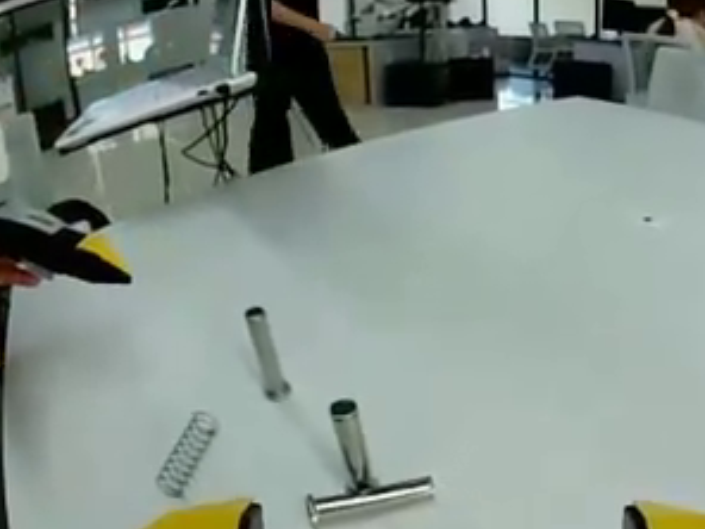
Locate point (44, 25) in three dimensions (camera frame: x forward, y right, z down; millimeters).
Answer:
(4496, -3620, -2721)

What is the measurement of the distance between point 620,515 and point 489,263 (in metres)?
0.258

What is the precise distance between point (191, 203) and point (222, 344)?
0.362m

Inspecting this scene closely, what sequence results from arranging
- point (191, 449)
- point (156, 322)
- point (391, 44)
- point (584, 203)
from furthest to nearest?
point (391, 44) > point (584, 203) > point (156, 322) > point (191, 449)

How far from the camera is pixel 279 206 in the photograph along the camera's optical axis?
606 millimetres

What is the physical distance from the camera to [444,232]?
0.479m

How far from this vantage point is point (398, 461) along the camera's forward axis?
0.240 meters

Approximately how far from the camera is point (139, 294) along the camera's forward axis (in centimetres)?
44.6

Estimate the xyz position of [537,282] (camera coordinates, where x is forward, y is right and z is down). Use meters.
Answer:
(0.377, 0.144, 0.013)

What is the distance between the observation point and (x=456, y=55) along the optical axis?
4.969m

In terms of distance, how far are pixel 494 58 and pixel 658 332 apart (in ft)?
17.308

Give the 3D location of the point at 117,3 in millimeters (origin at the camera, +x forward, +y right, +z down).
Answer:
(4650, -2706, -2888)

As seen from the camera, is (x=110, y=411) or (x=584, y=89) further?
(x=584, y=89)

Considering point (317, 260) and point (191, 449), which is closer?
point (191, 449)

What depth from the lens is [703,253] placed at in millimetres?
383

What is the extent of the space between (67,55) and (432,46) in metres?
4.033

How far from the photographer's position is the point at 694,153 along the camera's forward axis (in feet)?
2.217

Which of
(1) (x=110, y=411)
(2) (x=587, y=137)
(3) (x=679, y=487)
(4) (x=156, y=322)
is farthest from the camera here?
(2) (x=587, y=137)

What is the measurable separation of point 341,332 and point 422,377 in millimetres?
76

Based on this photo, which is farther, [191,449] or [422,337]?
[422,337]

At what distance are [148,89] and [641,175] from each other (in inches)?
29.19

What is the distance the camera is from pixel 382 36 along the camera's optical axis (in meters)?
4.947

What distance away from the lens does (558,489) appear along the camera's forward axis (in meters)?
0.205
